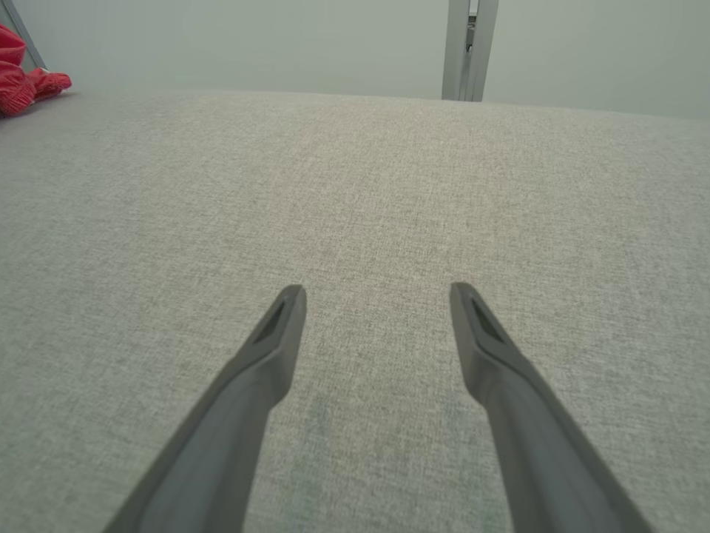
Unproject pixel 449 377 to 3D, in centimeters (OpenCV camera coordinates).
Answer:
(3.6, 4.2, 13.8)

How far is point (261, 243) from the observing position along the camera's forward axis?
7.70 inches

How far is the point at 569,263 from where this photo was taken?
0.174 m

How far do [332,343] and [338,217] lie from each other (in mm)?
82

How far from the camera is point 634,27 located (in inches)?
21.52

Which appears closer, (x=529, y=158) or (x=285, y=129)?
(x=529, y=158)

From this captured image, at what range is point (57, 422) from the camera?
0.140 m

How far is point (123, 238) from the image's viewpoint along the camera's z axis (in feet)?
0.681

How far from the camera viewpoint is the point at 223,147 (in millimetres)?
281

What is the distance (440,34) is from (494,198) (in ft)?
1.874

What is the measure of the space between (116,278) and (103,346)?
40mm

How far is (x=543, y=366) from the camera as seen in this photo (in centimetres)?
13.8

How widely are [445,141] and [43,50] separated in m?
1.099

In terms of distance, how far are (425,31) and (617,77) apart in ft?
1.113

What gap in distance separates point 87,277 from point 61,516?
4.36 inches

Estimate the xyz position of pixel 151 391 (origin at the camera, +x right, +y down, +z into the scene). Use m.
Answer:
(-0.080, 0.049, 0.144)

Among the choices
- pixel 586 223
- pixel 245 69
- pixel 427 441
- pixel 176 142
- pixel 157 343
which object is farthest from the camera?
pixel 245 69

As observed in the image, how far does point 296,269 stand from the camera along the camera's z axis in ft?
0.592

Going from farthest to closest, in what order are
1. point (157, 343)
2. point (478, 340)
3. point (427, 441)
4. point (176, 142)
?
point (176, 142) → point (157, 343) → point (427, 441) → point (478, 340)

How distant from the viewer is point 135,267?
0.624ft

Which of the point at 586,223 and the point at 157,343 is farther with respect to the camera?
the point at 586,223

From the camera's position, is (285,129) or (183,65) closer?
(285,129)

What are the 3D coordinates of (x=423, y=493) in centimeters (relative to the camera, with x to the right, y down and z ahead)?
(2.2, 7.2, 11.5)
